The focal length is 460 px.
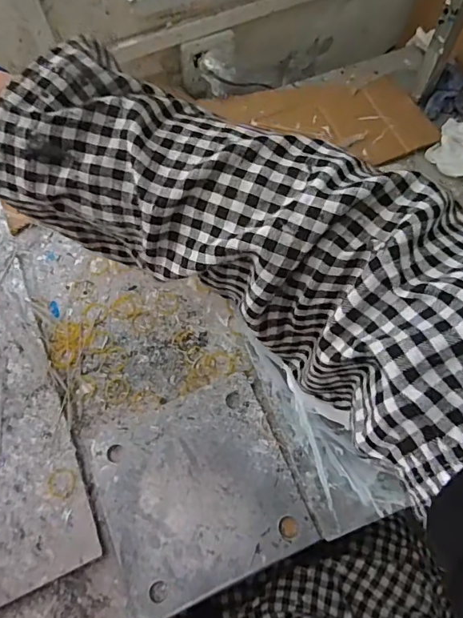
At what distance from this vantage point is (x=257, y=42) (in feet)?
2.372

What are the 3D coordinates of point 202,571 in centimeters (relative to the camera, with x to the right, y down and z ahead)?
(-2.8, 25.8, 46.4)

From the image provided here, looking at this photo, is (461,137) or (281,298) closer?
(281,298)

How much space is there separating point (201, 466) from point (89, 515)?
12.2cm

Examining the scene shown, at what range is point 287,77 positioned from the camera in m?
0.818

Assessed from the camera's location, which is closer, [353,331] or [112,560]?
[353,331]

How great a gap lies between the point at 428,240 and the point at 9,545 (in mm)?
485

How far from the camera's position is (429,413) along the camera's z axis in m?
0.174

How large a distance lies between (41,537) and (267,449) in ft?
0.800

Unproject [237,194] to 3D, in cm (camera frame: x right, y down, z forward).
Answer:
(0.3, -5.4, 21.6)

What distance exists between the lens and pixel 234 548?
0.471 m

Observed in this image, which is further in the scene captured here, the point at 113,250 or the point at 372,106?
the point at 372,106

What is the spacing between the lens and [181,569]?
464mm

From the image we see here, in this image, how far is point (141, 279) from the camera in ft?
1.970

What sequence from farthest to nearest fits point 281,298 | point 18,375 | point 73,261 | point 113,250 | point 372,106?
point 372,106, point 73,261, point 18,375, point 113,250, point 281,298

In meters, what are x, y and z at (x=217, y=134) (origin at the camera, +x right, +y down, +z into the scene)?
(-0.007, -0.087, 0.228)

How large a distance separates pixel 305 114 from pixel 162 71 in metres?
0.231

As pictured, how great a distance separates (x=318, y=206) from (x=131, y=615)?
0.441 meters

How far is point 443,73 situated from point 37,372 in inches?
27.10

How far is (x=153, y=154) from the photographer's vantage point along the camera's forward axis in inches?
8.70

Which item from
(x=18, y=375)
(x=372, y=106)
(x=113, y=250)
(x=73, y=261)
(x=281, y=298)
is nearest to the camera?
(x=281, y=298)

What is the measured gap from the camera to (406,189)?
212mm

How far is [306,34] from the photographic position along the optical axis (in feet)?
2.505
